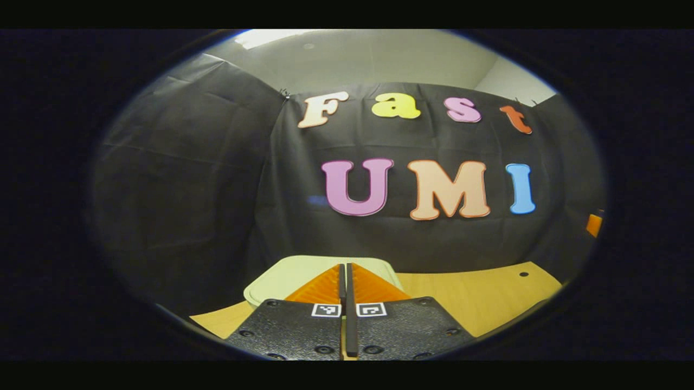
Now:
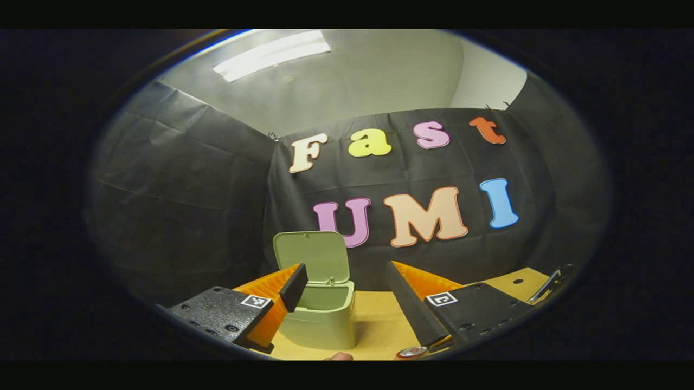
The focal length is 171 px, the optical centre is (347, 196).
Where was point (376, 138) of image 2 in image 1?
[404, 102]
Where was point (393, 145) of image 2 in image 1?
[423, 111]
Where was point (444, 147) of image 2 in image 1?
[475, 123]
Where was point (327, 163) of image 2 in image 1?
[345, 120]
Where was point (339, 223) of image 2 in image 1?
[352, 185]
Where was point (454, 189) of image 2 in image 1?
[482, 165]
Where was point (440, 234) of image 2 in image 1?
[463, 210]
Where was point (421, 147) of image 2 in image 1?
[451, 118]
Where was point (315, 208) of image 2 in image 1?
[325, 166]
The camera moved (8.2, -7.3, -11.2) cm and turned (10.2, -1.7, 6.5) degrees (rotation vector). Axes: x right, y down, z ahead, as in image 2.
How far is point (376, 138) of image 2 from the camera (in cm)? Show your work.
Match in image 1: (404, 102)
Lens distortion: too large to triangulate
Estimated depth ≈ 88.9 cm
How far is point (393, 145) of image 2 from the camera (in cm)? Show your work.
Match in image 1: (423, 111)
Lens distortion: too large to triangulate
Estimated depth ≈ 83.9 cm
